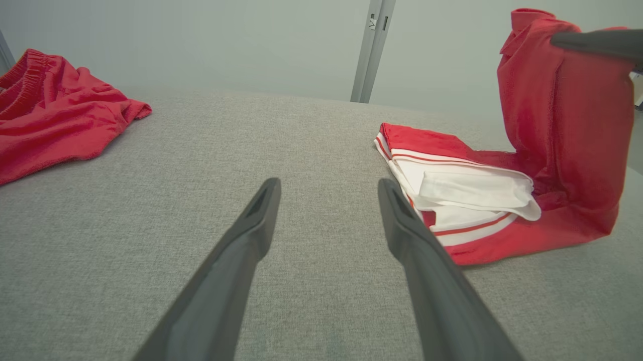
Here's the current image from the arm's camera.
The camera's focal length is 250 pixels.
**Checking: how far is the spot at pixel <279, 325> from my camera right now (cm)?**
16.2 centimetres

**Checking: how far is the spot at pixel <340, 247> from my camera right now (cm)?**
20.6 centimetres

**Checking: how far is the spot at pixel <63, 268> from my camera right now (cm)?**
16.4 centimetres

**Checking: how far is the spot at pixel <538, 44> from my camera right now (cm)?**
21.4 centimetres

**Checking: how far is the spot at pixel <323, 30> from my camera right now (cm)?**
67.3 centimetres

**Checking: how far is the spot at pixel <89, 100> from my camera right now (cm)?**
27.3 centimetres

